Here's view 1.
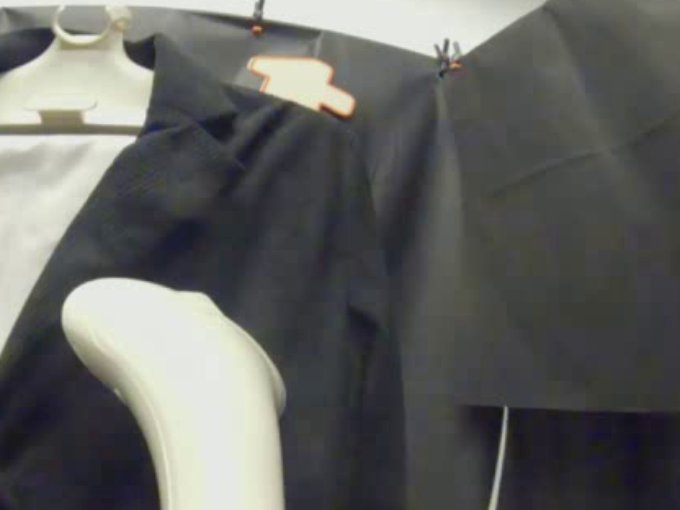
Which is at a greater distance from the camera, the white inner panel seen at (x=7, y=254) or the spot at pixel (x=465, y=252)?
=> spot at pixel (x=465, y=252)
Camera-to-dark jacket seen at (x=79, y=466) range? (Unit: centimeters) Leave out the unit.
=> 21.1
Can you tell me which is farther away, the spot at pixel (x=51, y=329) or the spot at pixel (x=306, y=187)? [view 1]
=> spot at pixel (x=306, y=187)
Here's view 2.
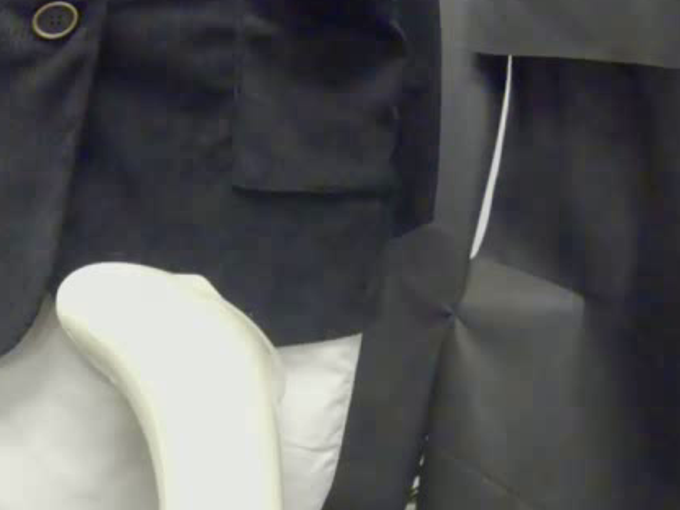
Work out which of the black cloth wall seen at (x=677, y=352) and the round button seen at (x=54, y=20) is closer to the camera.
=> round button
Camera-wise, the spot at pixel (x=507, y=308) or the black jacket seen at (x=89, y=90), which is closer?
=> black jacket seen at (x=89, y=90)
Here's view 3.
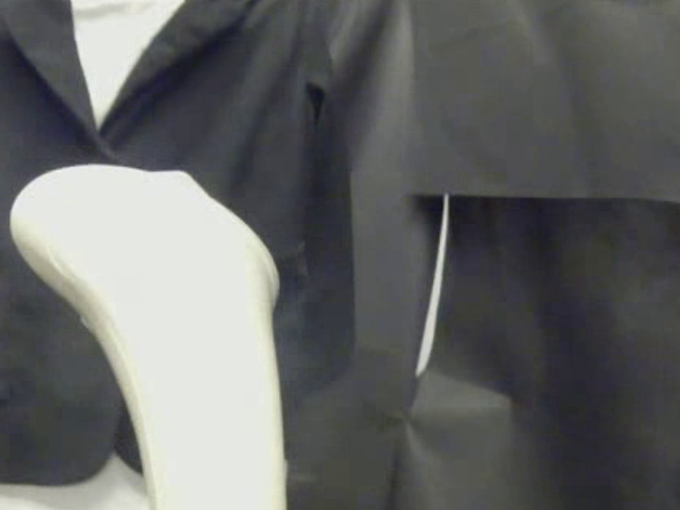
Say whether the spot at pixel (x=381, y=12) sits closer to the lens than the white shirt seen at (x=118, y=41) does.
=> No.
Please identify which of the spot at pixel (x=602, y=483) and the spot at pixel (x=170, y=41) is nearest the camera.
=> spot at pixel (x=170, y=41)
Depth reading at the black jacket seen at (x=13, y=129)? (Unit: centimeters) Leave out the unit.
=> 39.8
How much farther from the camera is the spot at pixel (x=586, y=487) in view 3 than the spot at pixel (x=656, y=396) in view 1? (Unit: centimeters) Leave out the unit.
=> 21.7
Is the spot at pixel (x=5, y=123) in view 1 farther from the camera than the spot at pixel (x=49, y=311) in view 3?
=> No.
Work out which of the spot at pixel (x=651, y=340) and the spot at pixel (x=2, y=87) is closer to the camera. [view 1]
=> spot at pixel (x=2, y=87)
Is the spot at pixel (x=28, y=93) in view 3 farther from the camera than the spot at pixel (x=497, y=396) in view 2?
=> No.
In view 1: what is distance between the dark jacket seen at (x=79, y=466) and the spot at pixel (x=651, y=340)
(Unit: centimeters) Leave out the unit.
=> 55.6
